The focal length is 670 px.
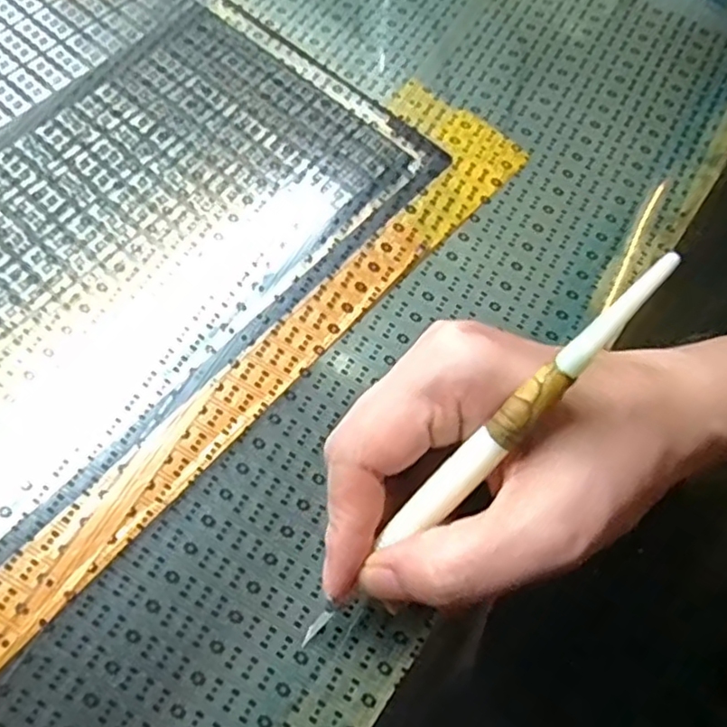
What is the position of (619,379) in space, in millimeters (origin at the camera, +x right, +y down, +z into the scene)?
(74, 5, 196)

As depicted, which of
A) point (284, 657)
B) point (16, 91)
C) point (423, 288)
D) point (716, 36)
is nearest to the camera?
point (284, 657)

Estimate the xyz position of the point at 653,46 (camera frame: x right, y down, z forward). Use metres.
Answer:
(0.135, -0.148, 0.319)

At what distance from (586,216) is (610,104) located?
6.1 centimetres

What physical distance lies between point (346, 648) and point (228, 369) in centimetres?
10.2

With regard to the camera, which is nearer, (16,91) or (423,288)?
(423,288)

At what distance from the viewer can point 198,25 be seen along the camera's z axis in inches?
12.27

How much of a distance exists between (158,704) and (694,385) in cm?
18.6

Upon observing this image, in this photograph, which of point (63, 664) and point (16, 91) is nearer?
point (63, 664)

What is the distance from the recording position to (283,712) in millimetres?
200

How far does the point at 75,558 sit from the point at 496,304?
0.173 metres

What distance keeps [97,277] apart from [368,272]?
10.2 cm

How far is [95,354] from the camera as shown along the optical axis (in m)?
0.239

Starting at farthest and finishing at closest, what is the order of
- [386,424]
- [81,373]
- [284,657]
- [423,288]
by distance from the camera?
[423,288] > [81,373] > [284,657] > [386,424]

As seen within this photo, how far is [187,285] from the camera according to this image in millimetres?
252

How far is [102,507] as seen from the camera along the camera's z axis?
219mm

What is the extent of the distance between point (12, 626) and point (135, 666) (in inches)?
1.56

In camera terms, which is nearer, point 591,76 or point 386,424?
point 386,424

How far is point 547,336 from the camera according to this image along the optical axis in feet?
0.845

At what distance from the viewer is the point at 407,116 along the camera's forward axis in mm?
294

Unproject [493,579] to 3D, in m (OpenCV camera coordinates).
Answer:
(0.033, 0.054, 0.170)

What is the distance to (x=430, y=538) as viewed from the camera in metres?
0.178

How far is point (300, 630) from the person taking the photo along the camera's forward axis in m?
0.210
